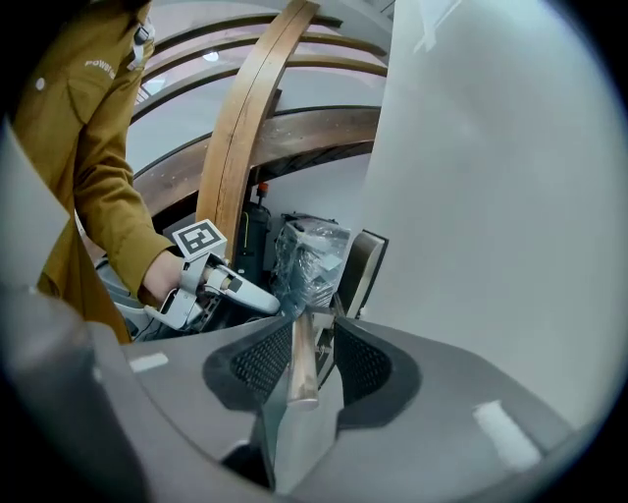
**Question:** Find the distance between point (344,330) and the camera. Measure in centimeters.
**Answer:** 8.8cm

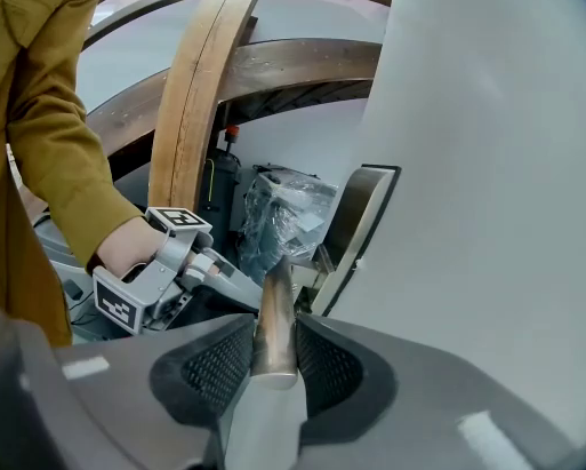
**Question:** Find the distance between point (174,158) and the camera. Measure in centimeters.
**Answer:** 41.0cm

